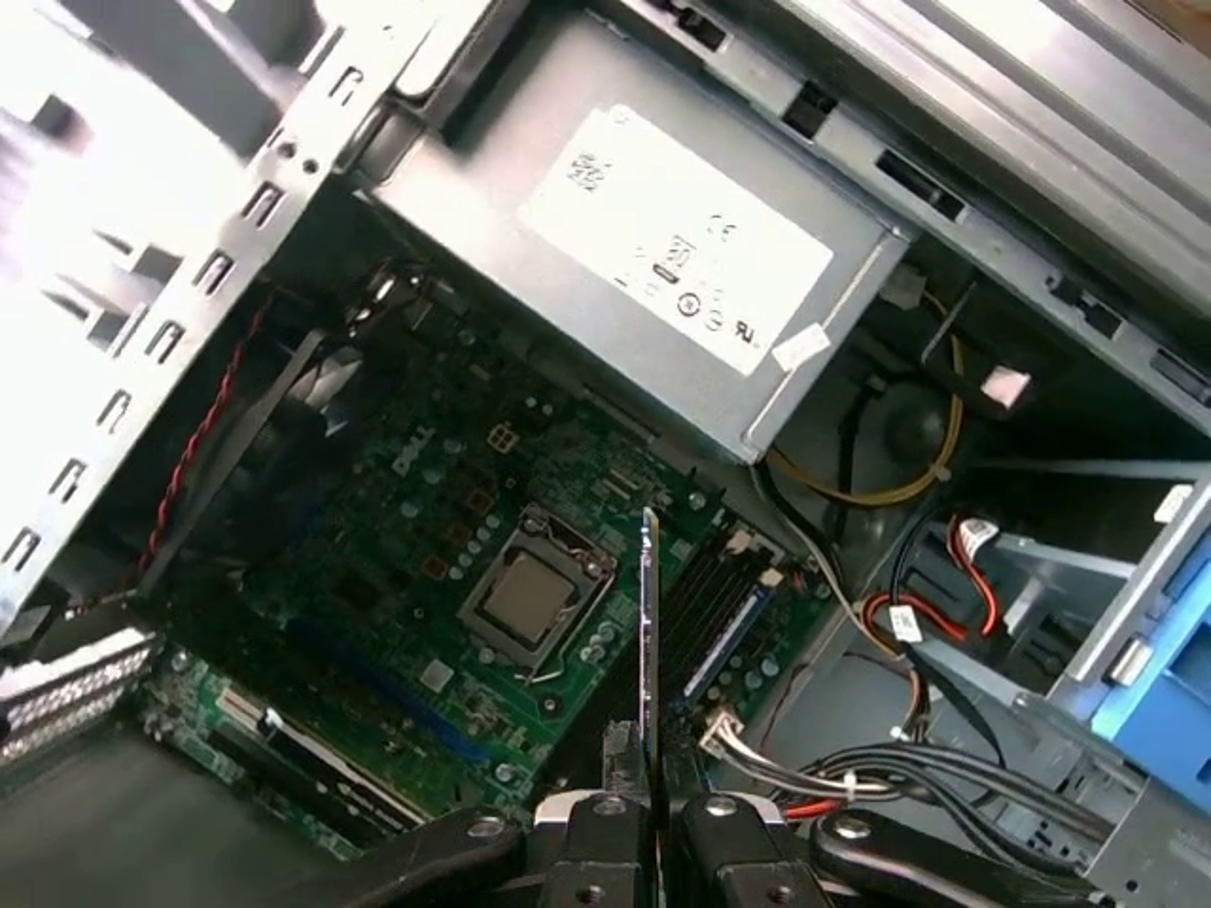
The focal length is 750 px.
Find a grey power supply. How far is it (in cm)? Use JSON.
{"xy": [625, 265], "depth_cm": 20.9}
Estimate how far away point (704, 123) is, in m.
0.21
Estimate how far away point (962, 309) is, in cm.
21.1
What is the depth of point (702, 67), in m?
0.20
